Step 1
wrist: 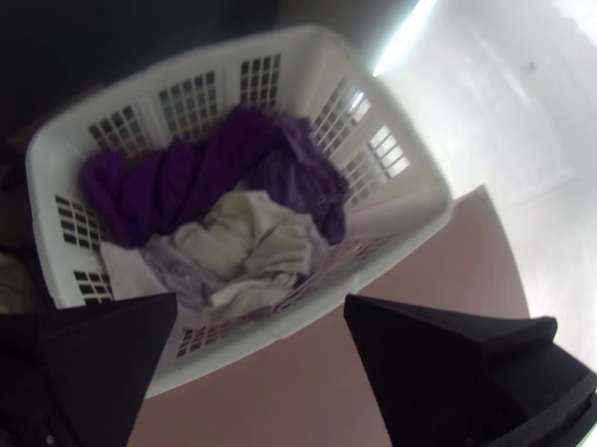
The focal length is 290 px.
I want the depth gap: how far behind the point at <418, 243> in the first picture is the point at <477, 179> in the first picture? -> 18.2cm.
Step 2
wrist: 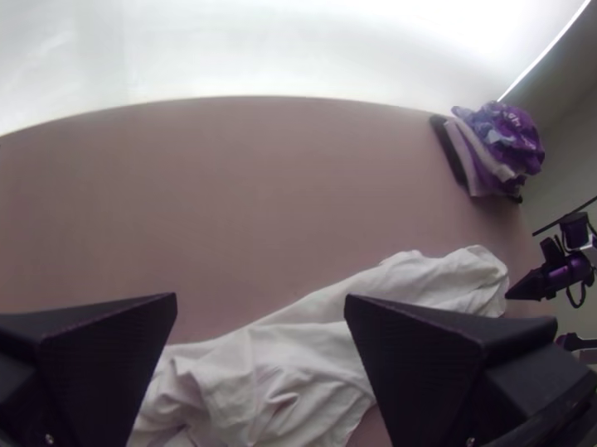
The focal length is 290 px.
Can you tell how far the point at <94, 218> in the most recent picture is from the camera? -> 27.5cm.
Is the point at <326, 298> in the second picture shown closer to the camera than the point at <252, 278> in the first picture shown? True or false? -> True.
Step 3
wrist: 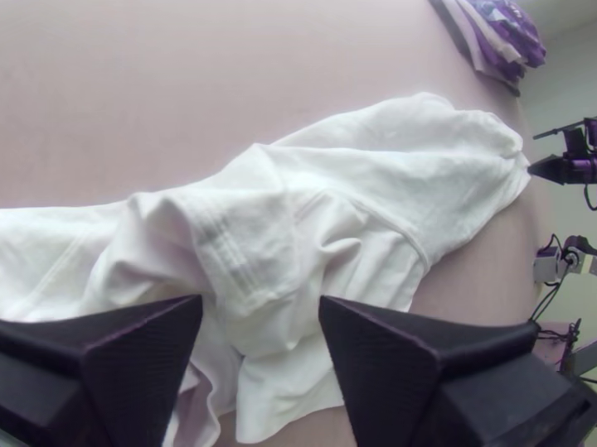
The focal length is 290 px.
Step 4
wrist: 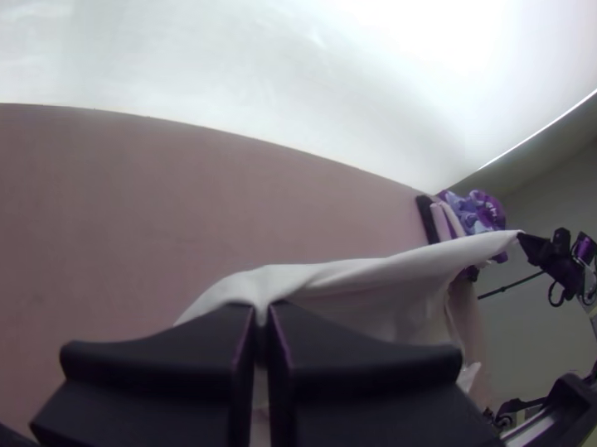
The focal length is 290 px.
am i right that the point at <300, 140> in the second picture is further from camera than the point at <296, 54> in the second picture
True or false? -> False.
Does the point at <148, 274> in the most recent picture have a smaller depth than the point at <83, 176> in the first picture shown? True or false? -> True.
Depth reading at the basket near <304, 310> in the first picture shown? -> 31.0cm.
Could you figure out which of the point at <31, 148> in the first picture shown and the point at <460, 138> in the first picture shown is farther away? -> The point at <460, 138> in the first picture shown.
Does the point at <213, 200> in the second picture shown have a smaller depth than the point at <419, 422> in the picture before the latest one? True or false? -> False.
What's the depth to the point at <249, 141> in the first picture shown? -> 54.0cm.
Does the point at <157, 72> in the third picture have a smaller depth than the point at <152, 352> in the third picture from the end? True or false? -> False.
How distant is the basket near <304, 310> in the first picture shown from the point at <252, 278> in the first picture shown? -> 12.4cm.
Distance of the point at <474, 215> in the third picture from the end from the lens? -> 53.6cm.
